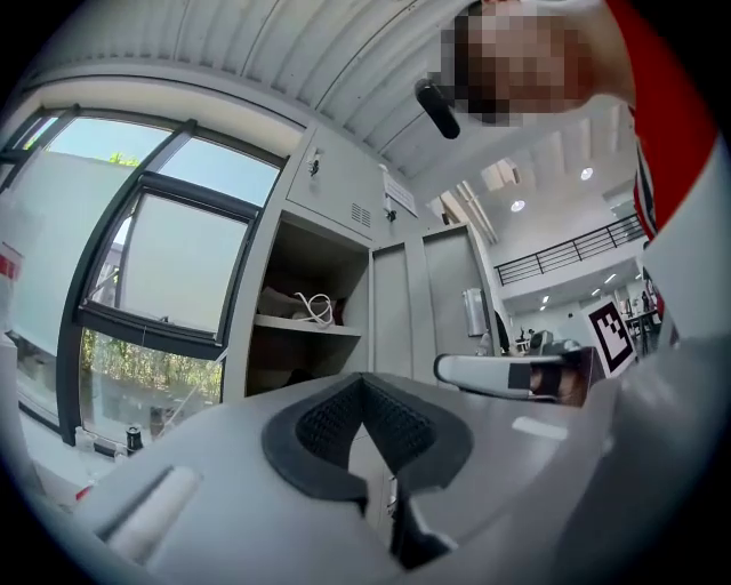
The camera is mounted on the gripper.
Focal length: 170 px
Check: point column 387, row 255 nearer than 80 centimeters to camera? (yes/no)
Yes

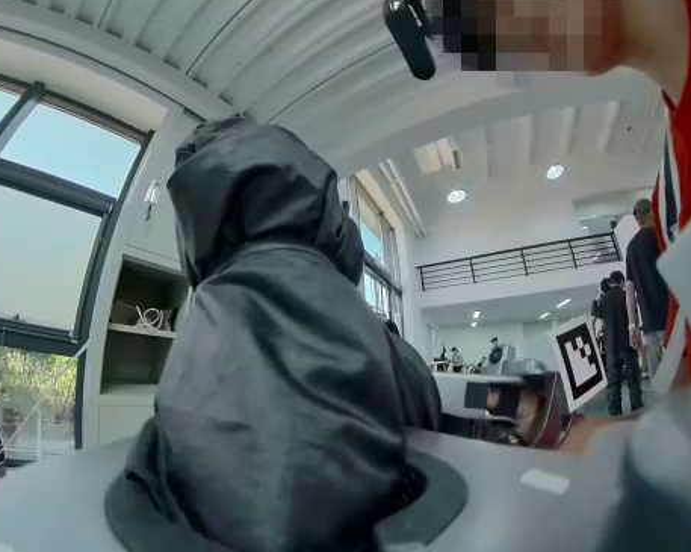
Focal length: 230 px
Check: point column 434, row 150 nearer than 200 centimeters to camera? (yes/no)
No

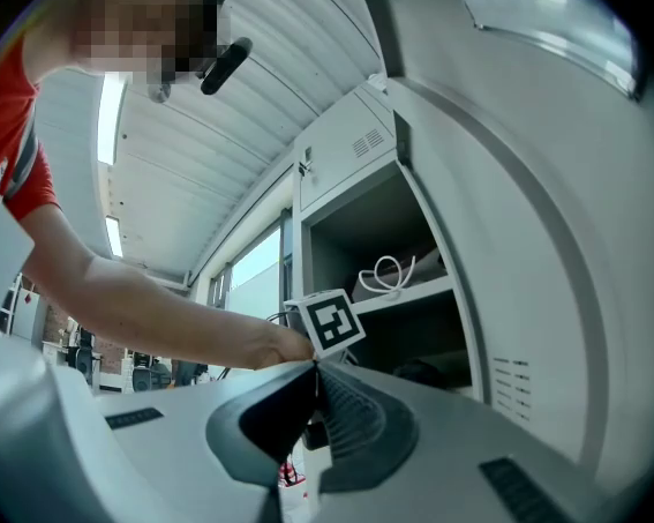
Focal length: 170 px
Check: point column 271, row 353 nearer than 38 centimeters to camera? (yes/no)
Yes

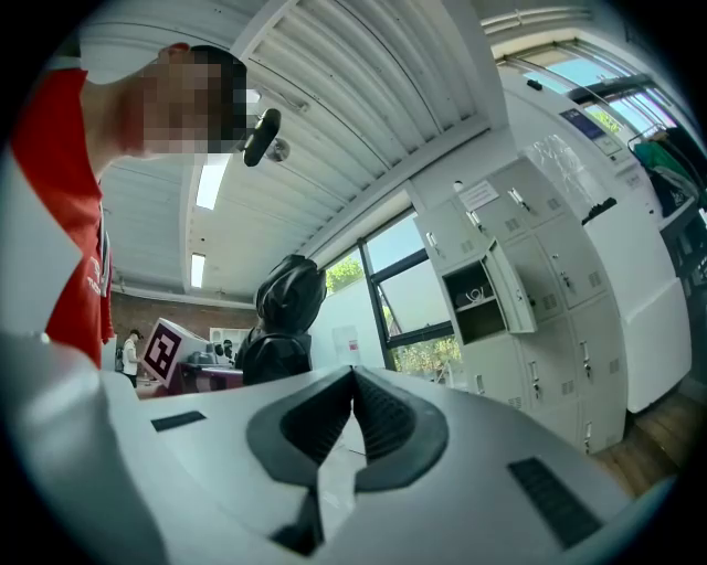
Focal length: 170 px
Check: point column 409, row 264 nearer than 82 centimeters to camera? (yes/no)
No

